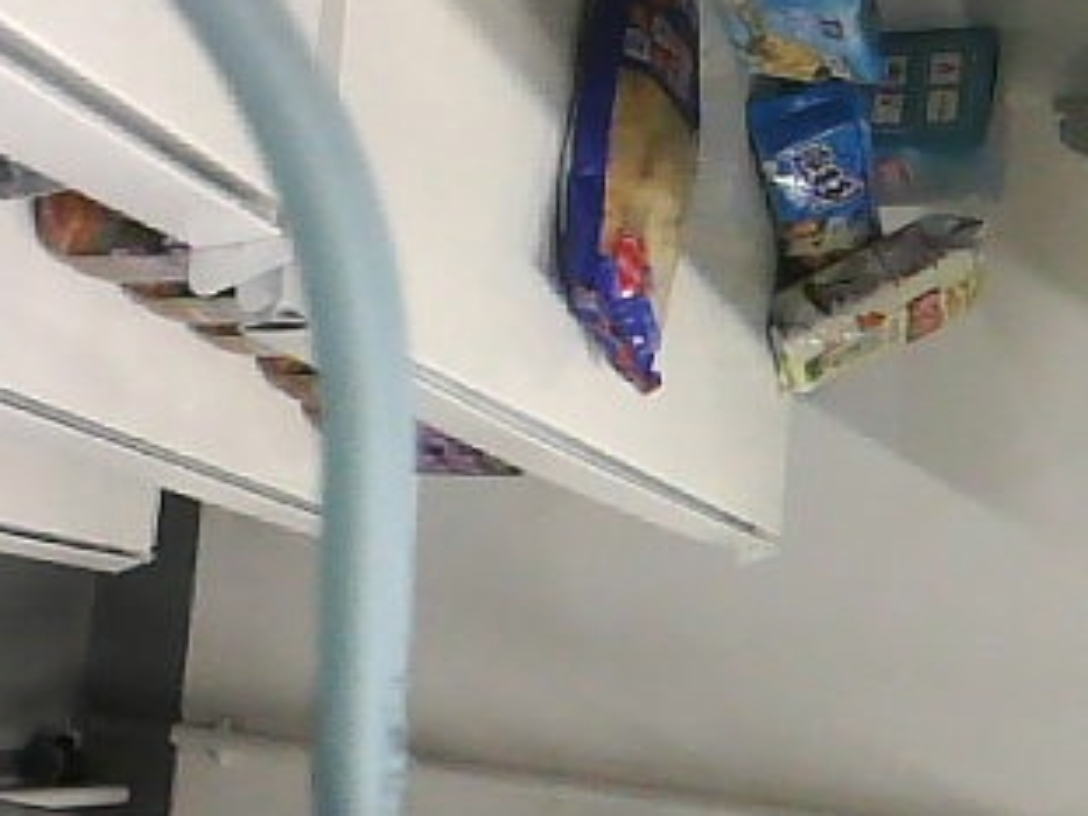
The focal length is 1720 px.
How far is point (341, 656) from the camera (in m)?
0.098
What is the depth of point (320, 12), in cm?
53.7
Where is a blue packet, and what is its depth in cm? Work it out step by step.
Position in the image: (813, 131)
Edges: (764, 180), (872, 169)
Size in the image = √((872 − 764)² + (180 − 169)²) = 109 px
Actual size ≈ 7.3 cm
Distance from the camera = focal length × actual size ÷ size in the image = 1720 × 7.3 ÷ 109 = 115.2 cm
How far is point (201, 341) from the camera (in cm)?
109.2
